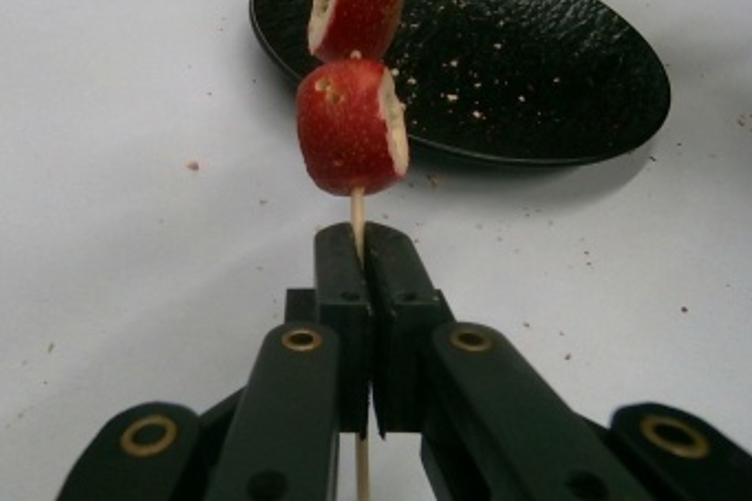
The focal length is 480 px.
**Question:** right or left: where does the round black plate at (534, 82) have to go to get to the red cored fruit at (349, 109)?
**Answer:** Left

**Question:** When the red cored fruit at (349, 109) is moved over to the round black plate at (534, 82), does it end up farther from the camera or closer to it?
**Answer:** Farther

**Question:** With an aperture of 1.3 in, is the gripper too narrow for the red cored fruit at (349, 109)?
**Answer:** No

